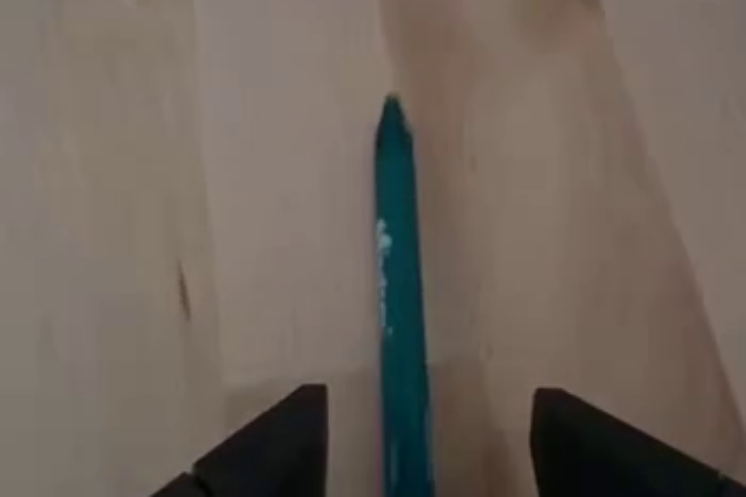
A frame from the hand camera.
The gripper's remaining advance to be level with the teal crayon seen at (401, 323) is 24 mm.
